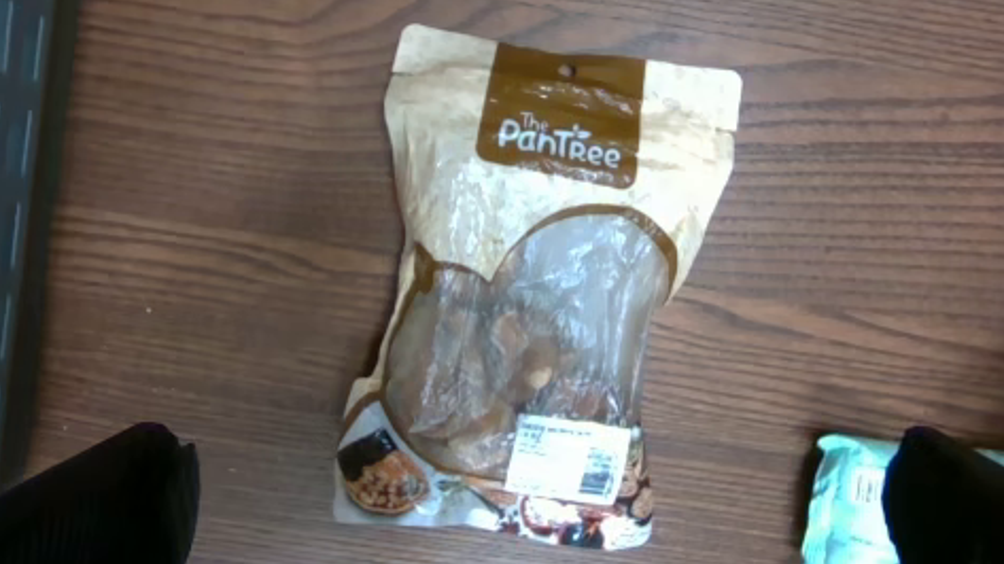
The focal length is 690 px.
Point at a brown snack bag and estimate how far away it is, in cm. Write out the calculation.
Pixel: (565, 149)
Edges: (505, 530), (569, 55)
Span in the image = sqrt((569 - 505)^2 + (530 - 55)^2) = 479 px
True span ≈ 21.6 cm
Distance = focal length * true span / span in the image = 690 * 21.6 / 479 = 31.1 cm
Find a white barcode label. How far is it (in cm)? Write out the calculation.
Pixel: (569, 454)
Edges: (512, 452), (623, 467)
Span in the image = sqrt((623 - 512)^2 + (467 - 452)^2) = 112 px
True span ≈ 4.9 cm
Distance = focal length * true span / span in the image = 690 * 4.9 / 112 = 30.2 cm
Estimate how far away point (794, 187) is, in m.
0.34
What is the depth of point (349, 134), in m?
0.32
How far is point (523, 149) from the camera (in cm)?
29.5
